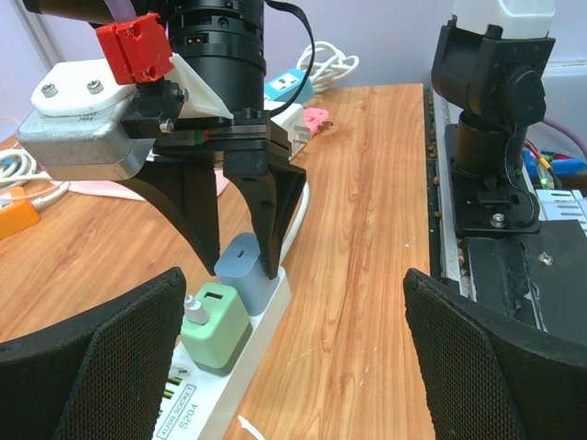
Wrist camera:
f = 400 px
The image puts the point at (562, 328) at a depth of 10.6 in.
Seen from the camera, of the point at (296, 22) and the point at (185, 22) the further one is the point at (296, 22).
The estimated depth of the point at (585, 198) from the camera is 14.6 in.
